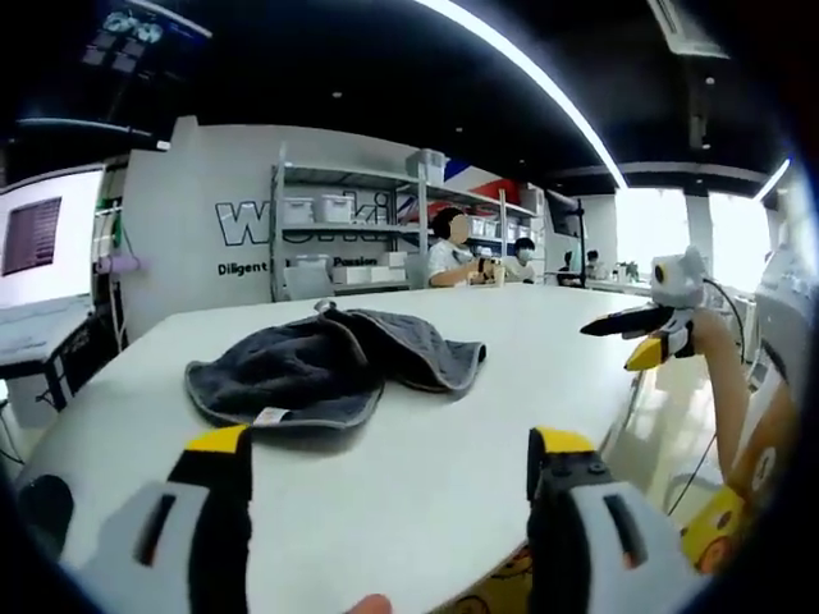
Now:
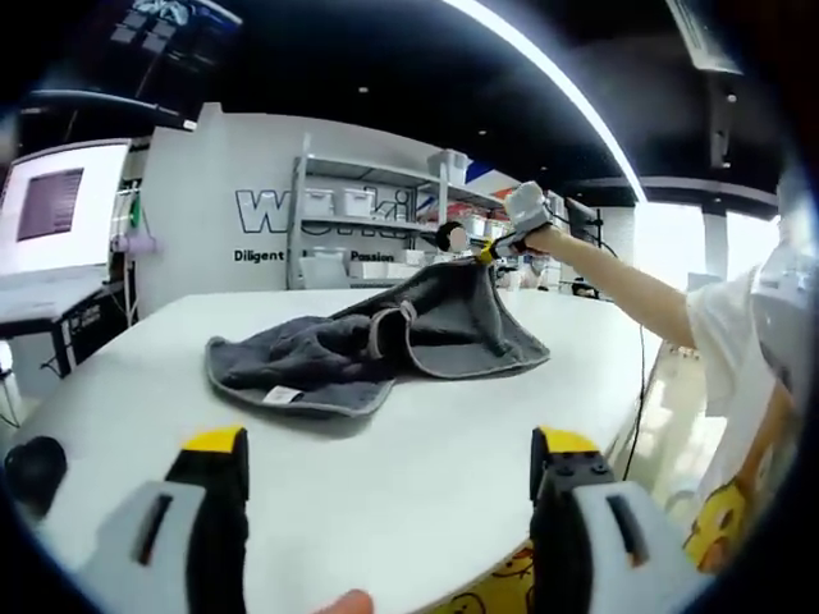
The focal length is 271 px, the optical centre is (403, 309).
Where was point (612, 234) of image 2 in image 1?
[594, 222]
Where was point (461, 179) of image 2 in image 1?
[439, 178]
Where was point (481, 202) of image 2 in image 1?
[461, 199]
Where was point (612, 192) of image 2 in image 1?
[592, 180]
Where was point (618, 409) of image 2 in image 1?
[612, 400]
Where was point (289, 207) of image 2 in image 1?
[270, 217]
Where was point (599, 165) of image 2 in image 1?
[577, 155]
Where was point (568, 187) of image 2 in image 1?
[548, 178]
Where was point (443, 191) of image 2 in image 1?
[422, 190]
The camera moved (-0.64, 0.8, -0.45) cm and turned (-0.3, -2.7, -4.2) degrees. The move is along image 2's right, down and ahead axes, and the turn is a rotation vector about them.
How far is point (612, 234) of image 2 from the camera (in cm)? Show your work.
Match in image 1: (594, 222)
Lens distortion: too large to triangulate
Depth: about 422.0 cm
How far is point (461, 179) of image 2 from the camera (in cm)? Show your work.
Match in image 1: (439, 178)
Lens distortion: too large to triangulate
Depth: about 303.2 cm
